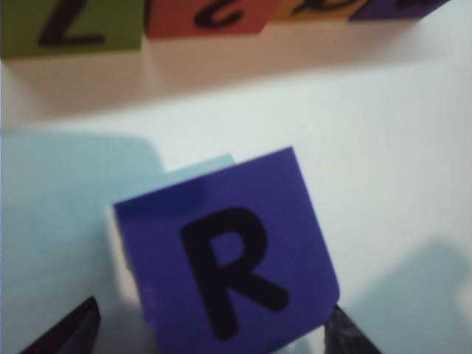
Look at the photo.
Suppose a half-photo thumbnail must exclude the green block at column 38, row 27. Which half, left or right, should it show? right
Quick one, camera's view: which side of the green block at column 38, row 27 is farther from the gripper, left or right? left
